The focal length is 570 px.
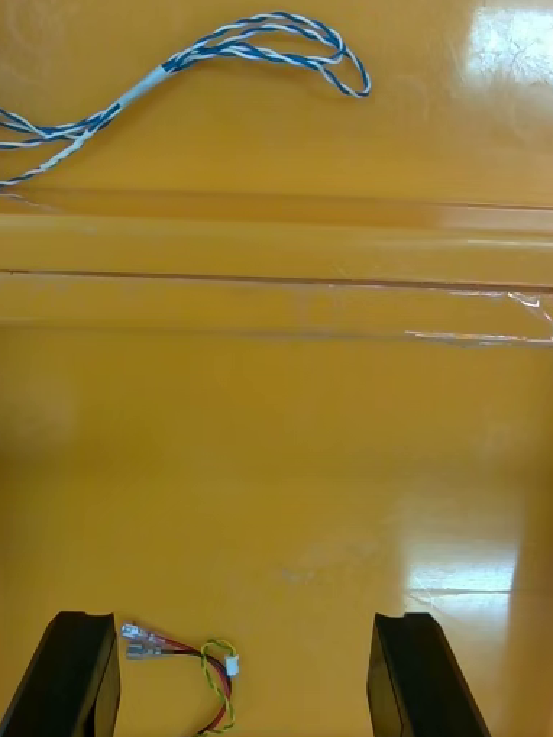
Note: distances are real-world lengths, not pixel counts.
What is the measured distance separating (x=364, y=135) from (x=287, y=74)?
3.5 cm

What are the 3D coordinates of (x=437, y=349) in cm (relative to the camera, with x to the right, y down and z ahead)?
(6.5, -0.8, 23.5)

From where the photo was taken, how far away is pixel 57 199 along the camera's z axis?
0.647ft

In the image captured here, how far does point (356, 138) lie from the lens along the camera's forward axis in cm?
20.7

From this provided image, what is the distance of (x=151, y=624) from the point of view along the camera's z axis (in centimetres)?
27.0

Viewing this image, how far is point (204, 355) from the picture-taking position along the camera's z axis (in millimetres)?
229

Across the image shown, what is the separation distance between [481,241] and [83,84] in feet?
0.473

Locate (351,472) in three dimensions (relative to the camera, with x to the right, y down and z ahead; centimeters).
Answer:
(3.2, 4.5, 25.1)

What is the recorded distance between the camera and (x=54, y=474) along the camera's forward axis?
242mm

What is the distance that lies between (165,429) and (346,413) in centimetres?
7.6

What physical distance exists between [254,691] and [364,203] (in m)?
0.238

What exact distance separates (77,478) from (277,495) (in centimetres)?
8.7

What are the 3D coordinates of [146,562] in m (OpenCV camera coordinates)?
(-0.059, 0.088, 0.259)

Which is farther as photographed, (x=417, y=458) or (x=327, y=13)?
(x=417, y=458)

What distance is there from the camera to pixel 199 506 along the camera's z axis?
25.1 cm

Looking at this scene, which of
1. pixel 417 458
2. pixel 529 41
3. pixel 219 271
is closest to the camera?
pixel 219 271

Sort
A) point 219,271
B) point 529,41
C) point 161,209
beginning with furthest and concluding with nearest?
point 529,41 → point 161,209 → point 219,271

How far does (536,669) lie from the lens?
0.962 feet

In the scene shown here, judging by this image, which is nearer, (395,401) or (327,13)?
(327,13)

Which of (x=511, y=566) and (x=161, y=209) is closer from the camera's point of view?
(x=161, y=209)

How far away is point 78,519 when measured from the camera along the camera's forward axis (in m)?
0.249

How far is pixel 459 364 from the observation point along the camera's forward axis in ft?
0.780

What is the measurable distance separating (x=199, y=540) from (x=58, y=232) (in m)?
0.158
